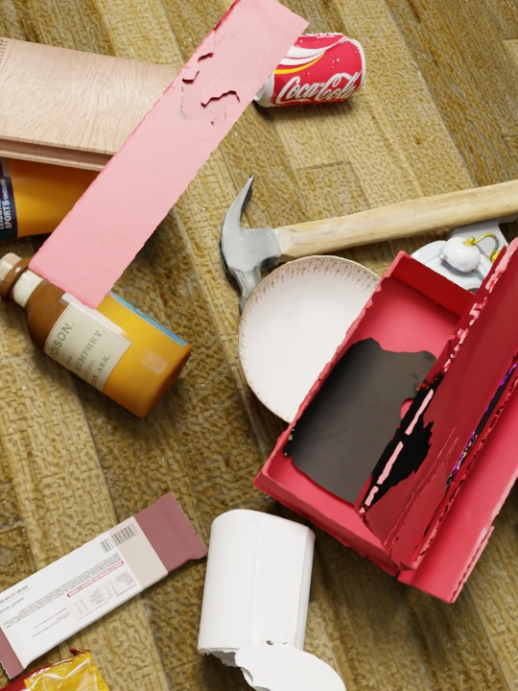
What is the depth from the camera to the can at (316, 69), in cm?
84.6
